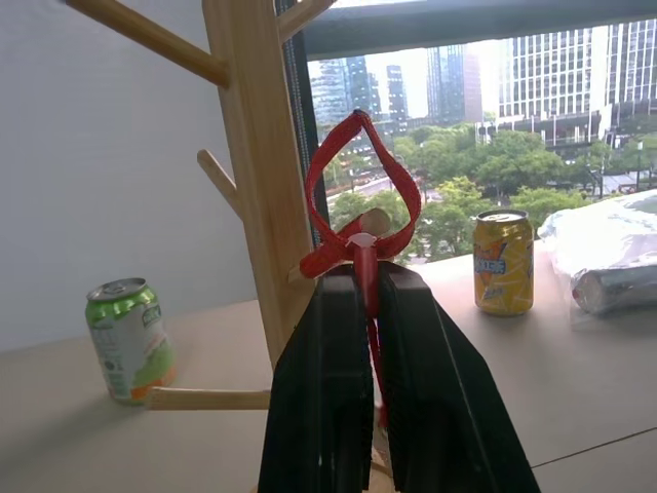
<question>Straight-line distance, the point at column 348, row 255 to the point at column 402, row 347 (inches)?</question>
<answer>Around 1.6 inches.</answer>
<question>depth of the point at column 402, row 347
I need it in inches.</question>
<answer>Around 2.6 inches.</answer>
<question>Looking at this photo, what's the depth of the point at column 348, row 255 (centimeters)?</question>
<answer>Around 10.3 centimeters.</answer>
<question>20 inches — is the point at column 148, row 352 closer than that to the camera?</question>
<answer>Yes.</answer>
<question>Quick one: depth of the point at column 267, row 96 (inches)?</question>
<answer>Around 6.2 inches.</answer>
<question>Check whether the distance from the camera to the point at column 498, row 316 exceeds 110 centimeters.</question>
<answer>No.</answer>
